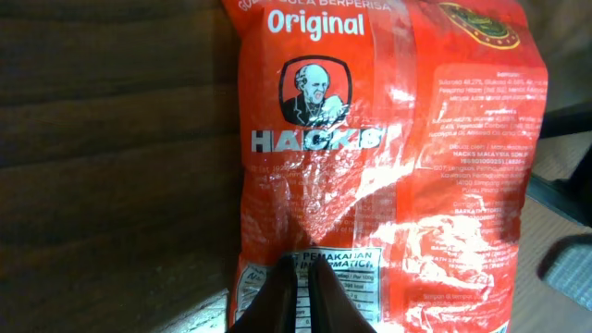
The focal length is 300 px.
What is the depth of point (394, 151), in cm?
8.6
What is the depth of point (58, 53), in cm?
7.0
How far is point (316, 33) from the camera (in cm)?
7.9
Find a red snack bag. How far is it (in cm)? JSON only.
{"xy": [393, 86], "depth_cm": 8.3}
